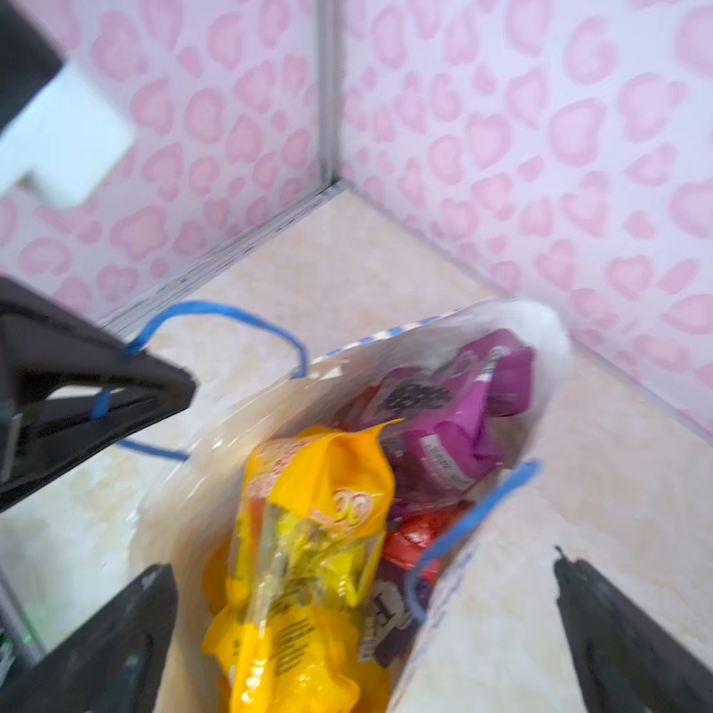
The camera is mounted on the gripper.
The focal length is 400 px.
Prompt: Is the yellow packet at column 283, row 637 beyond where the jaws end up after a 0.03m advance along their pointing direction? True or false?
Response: True

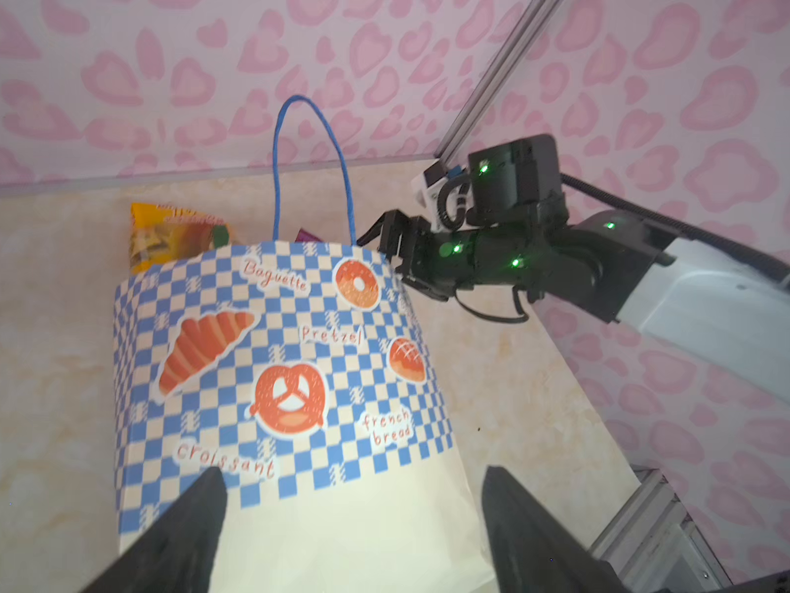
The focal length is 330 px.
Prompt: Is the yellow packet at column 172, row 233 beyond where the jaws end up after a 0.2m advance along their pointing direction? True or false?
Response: True

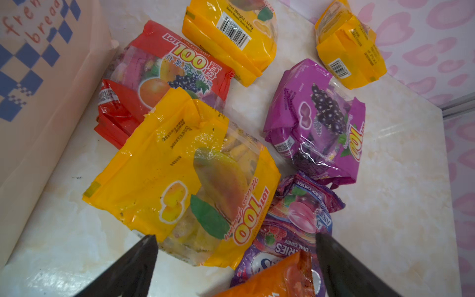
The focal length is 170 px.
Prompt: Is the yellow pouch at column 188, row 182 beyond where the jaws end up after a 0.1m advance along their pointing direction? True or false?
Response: False

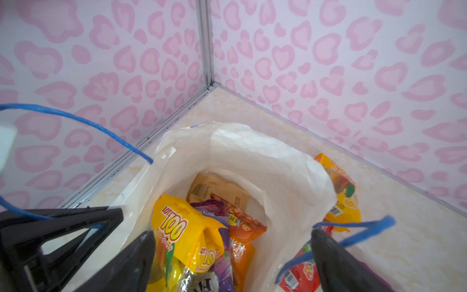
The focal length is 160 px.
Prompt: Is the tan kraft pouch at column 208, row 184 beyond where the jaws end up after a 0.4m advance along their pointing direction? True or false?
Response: False

